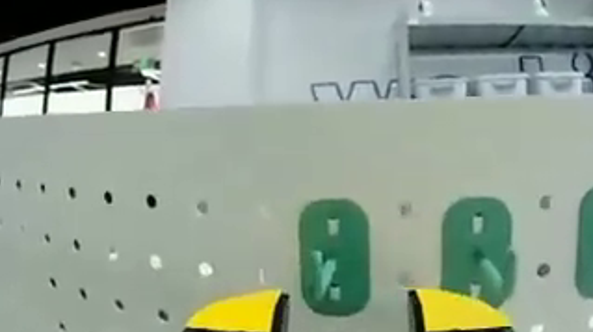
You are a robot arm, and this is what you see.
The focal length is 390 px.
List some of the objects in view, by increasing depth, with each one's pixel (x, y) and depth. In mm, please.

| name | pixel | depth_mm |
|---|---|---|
| green plastic hook | [478, 256] | 127 |
| green plastic hook | [335, 232] | 134 |
| white storage bin | [547, 84] | 1894 |
| white storage bin | [486, 86] | 1967 |
| white storage bin | [424, 88] | 2011 |

